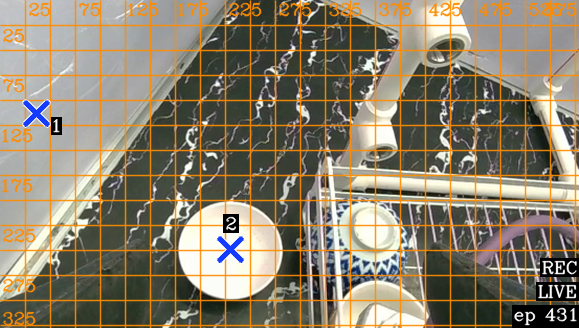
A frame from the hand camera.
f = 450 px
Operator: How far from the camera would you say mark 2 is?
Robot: 52.3cm.
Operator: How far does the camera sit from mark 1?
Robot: 43.4cm.
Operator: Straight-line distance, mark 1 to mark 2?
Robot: 24.4cm.
